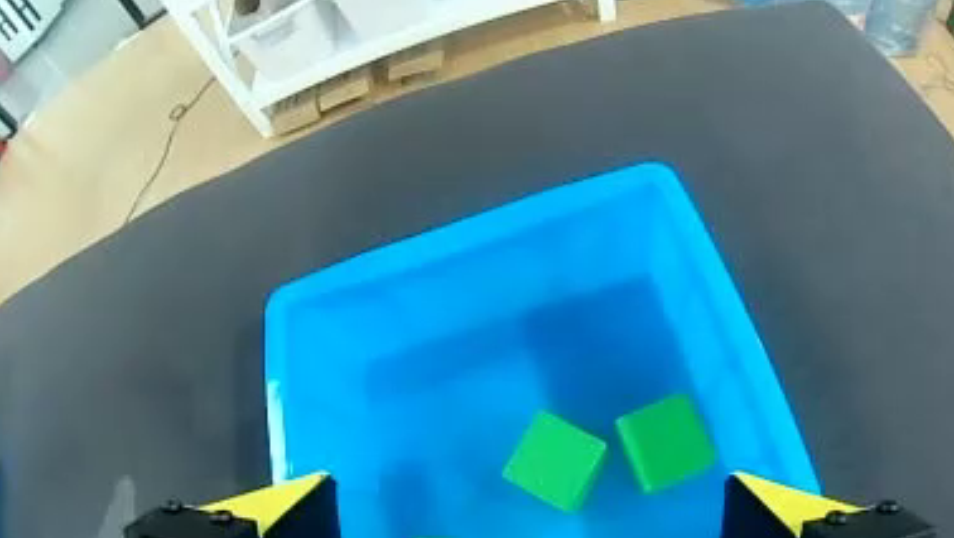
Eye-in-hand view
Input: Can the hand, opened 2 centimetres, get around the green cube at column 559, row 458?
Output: Nope
